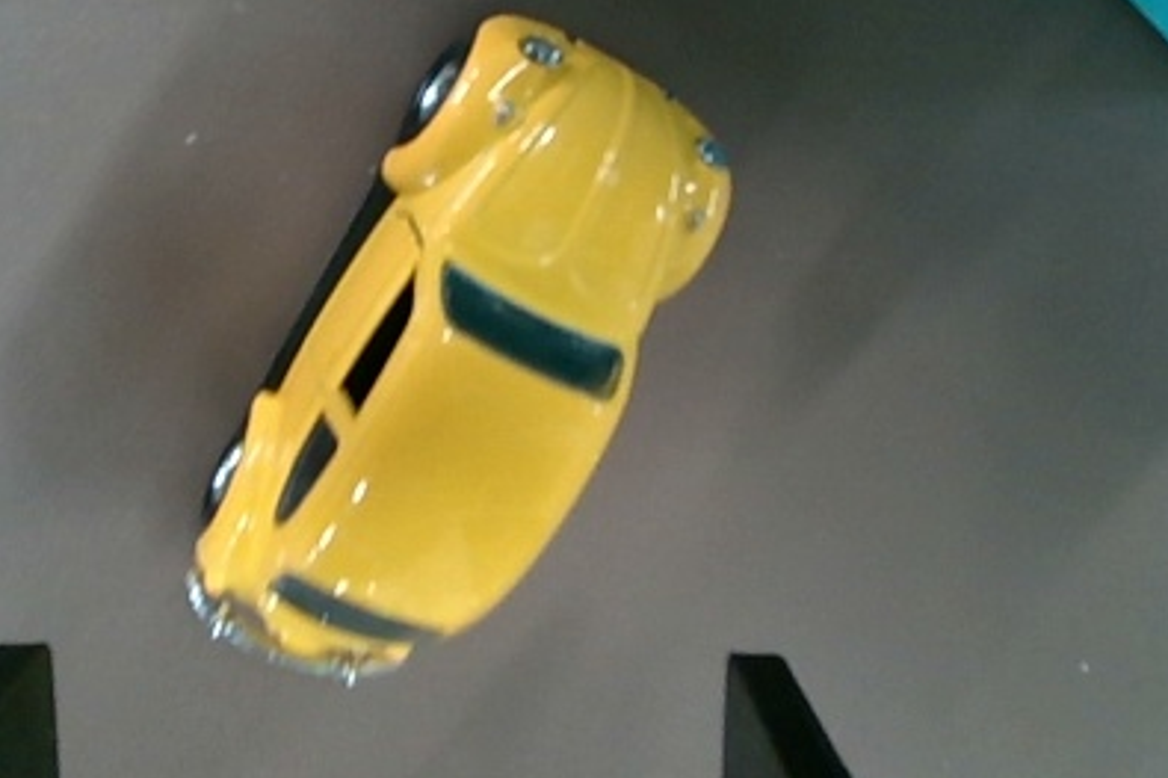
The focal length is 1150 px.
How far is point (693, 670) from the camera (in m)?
0.222
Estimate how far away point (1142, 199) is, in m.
0.205
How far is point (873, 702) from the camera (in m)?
0.233
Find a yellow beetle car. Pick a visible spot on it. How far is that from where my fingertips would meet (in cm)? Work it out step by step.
Where the fingertips would meet: pixel (398, 678), depth ≈ 16.4 cm
Yellow beetle car: pixel (439, 406), depth ≈ 15.4 cm
Forward = object depth - fingertip depth = 15.4 - 16.4 = -1.0 cm
Right of the fingertips ≈ 0.6 cm
Down from the fingertips ≈ -4.0 cm
Straight-line distance = sqrt(forward^2 + right^2 + down^2) = sqrt((-1.0)^2 + 0.6^2 + (-4.0)^2) = 4.2 cm
